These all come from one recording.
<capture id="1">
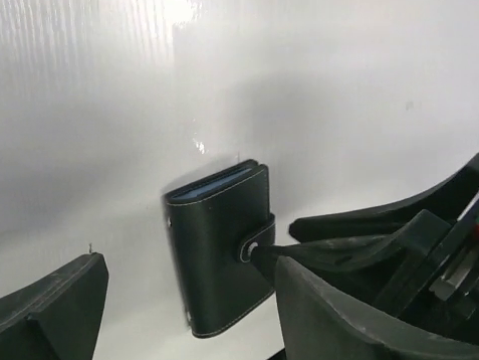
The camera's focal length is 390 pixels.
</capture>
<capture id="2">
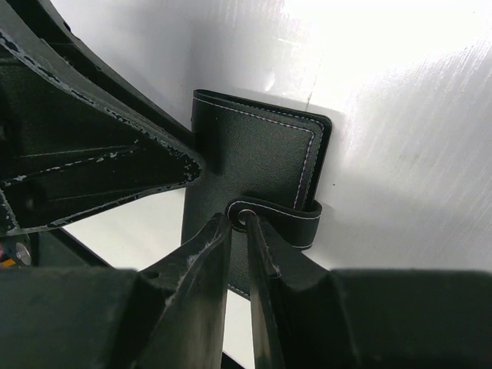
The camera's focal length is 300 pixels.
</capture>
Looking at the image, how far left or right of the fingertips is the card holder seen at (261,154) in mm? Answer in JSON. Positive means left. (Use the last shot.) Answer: {"left_mm": -10}
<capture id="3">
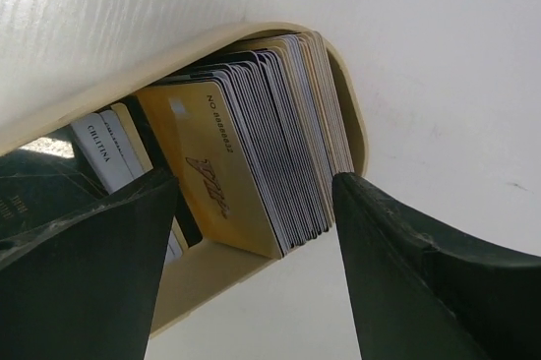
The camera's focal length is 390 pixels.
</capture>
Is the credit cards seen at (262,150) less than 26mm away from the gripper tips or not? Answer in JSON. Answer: {"value": true}
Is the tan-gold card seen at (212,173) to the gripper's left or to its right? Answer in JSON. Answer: {"value": "left"}
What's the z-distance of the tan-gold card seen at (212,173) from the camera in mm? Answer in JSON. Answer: {"value_mm": 159}
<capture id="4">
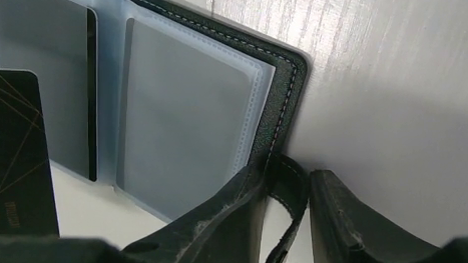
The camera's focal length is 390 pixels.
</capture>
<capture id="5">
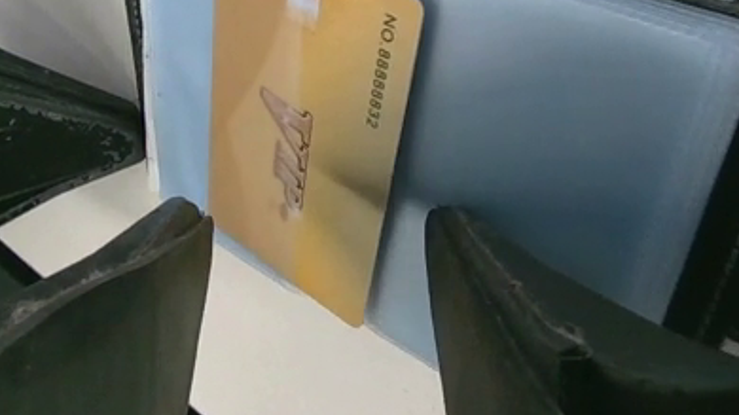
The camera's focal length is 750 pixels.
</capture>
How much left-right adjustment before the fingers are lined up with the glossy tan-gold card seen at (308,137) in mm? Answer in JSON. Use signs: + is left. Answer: {"left_mm": 2}
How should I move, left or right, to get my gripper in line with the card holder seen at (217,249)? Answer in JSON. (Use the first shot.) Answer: {"value": "right"}
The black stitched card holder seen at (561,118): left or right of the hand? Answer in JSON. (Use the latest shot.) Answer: {"value": "right"}
